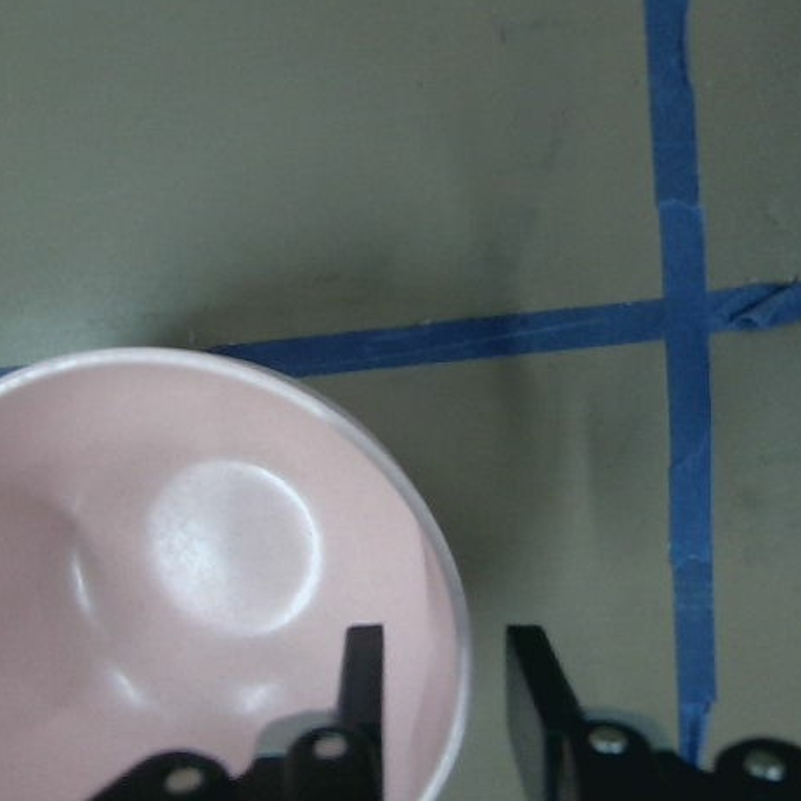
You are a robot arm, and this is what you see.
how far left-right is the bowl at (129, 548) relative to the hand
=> 75 millimetres to the left
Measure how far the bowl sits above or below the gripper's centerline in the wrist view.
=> 14 millimetres up
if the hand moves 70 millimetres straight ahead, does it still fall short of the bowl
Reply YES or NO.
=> NO
